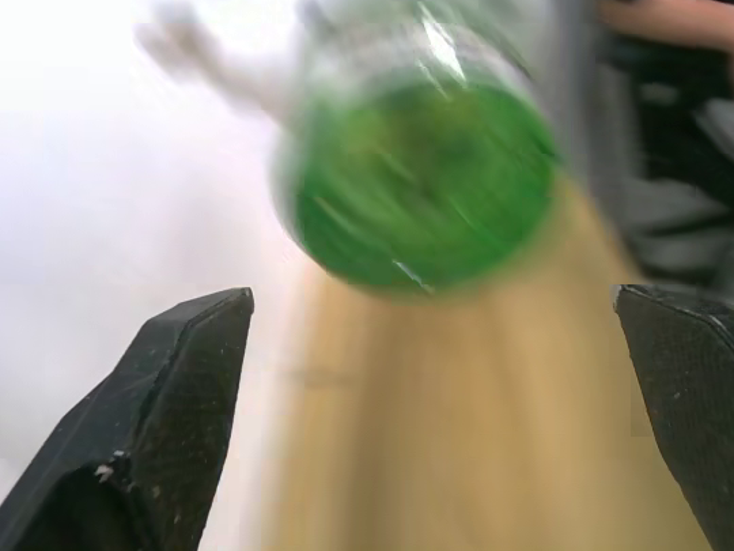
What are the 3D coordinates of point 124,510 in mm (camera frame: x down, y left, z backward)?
(26, 27, -61)

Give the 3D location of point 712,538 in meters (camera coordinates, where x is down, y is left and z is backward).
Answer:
(0.036, -0.047, -0.071)

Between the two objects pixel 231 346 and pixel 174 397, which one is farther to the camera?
pixel 231 346

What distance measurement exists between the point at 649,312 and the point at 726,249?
97.1cm

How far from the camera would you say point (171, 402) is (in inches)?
2.70

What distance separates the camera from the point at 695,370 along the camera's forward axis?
0.246 feet

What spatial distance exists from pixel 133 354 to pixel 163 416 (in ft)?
0.039

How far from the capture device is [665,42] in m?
0.845

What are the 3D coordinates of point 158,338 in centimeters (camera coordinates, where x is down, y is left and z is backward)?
(0.9, 2.9, -7.6)

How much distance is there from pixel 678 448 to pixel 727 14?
1.012 m

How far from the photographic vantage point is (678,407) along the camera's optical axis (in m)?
0.080

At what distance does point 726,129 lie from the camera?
849mm

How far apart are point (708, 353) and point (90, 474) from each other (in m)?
0.079

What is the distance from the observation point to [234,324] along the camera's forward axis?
93 mm

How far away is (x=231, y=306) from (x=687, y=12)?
39.78 inches

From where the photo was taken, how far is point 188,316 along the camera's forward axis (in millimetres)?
81

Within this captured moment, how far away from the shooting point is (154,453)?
6.4cm

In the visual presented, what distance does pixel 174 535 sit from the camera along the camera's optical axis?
6.8cm
